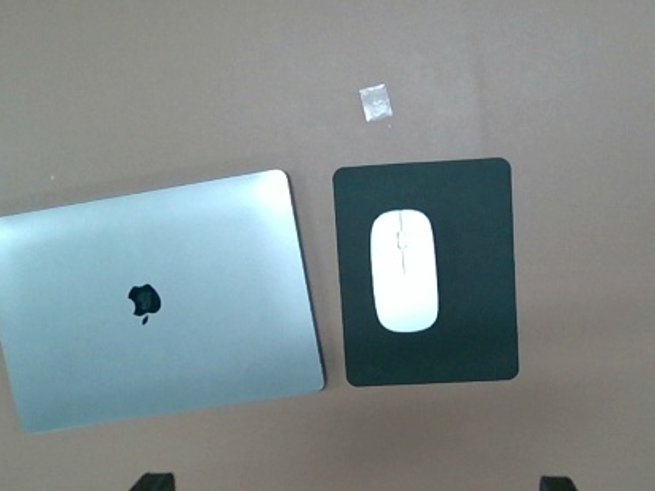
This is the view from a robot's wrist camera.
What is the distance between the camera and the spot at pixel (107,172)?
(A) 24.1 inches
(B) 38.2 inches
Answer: (A)
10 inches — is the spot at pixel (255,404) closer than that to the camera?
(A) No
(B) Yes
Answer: (A)
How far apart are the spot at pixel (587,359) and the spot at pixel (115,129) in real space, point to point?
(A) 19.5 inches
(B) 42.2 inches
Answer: (A)
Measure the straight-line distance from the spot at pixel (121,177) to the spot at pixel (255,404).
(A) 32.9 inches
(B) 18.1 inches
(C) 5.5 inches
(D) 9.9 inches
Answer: (D)
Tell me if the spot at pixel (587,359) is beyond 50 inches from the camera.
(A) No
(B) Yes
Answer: (A)
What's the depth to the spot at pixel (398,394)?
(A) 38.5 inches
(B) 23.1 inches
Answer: (B)
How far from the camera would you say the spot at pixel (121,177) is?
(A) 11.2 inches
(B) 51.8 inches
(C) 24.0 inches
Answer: (C)
